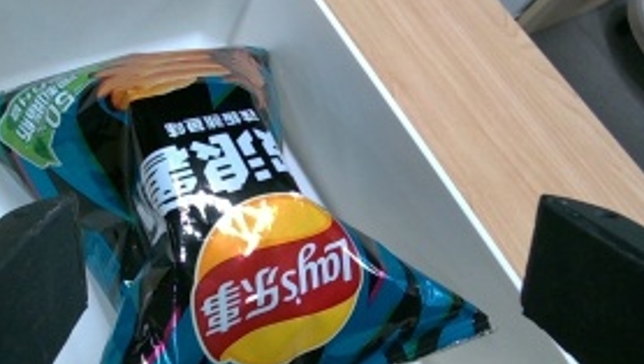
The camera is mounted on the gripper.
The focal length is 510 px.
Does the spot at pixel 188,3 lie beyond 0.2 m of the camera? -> yes
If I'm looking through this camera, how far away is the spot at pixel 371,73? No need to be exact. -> About 0.25 m from the camera.
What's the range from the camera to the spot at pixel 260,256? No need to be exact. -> Close to 0.15 m.
